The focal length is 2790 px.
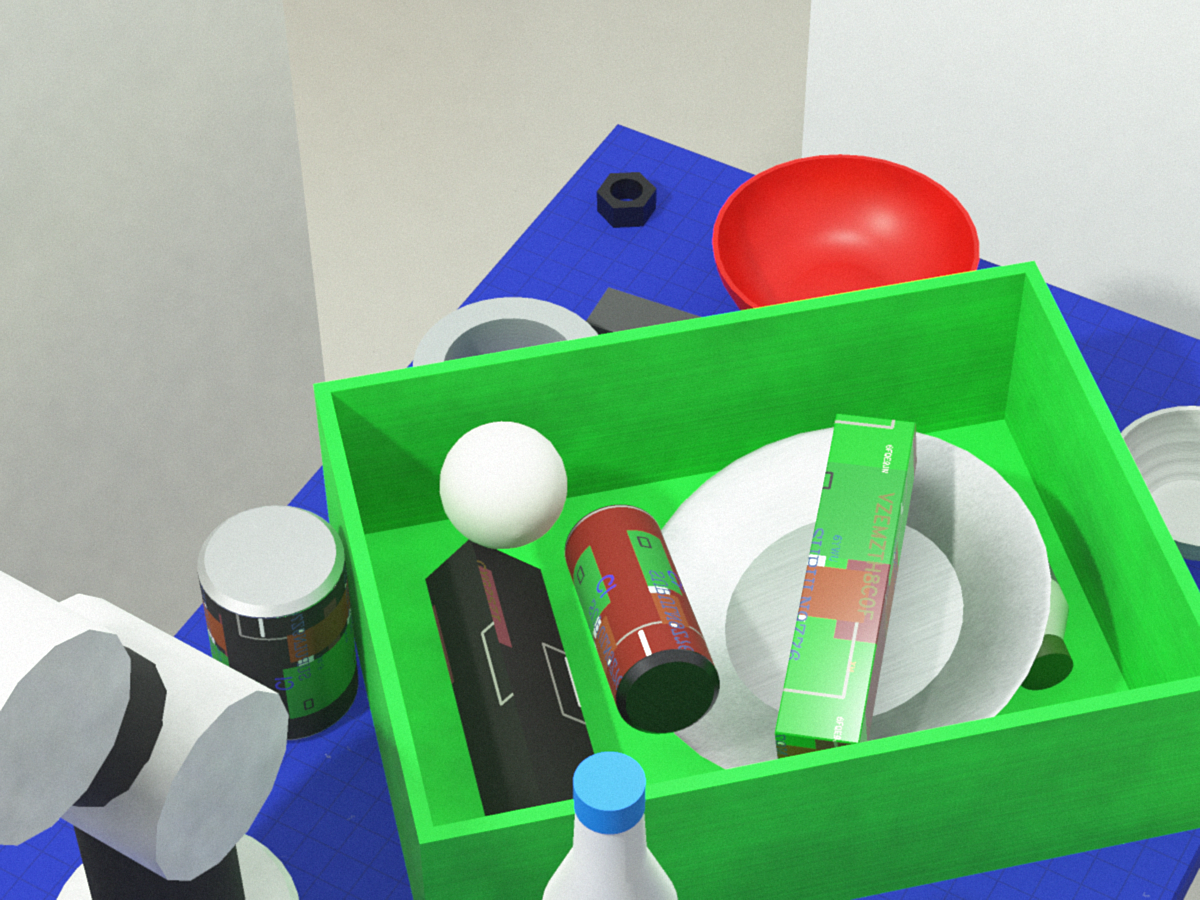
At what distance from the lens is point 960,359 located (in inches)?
61.61

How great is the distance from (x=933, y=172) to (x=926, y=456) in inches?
25.82

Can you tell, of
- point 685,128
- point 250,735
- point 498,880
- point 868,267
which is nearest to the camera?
point 250,735

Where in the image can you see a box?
[848,587]

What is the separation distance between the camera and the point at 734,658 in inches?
58.05

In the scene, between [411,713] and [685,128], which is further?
[685,128]

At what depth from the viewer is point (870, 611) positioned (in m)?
1.40

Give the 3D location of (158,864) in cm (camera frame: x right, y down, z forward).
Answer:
(-18.9, 17.7, 119.6)

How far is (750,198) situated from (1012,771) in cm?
47.2

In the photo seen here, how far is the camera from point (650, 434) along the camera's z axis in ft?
5.08

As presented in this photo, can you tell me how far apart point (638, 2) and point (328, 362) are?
66.9cm

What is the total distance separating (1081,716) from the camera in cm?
132.3

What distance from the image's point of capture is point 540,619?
1.47 metres

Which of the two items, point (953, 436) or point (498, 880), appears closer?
point (498, 880)

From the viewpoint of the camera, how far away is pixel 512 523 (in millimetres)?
1437

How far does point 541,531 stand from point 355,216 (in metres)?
1.60

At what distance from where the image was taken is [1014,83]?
2017 millimetres

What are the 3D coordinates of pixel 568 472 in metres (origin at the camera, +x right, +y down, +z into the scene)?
(-0.018, 0.013, 1.557)
